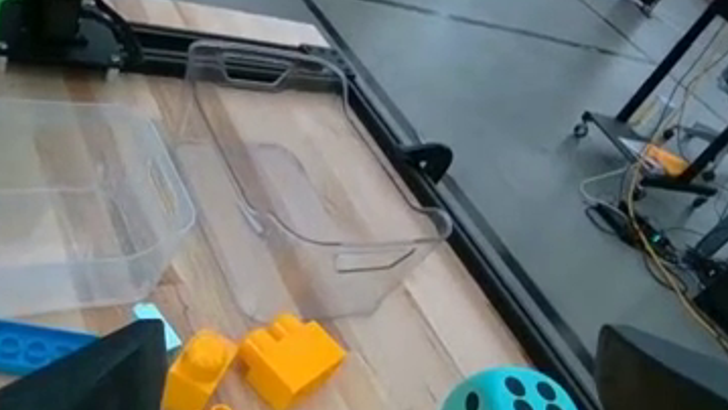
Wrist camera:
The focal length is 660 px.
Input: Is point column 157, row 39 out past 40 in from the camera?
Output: Nope
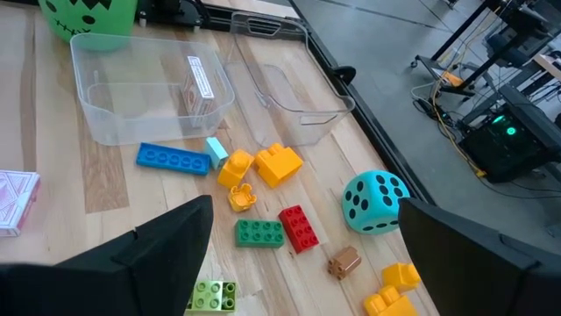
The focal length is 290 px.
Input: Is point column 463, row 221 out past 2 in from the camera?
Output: Yep
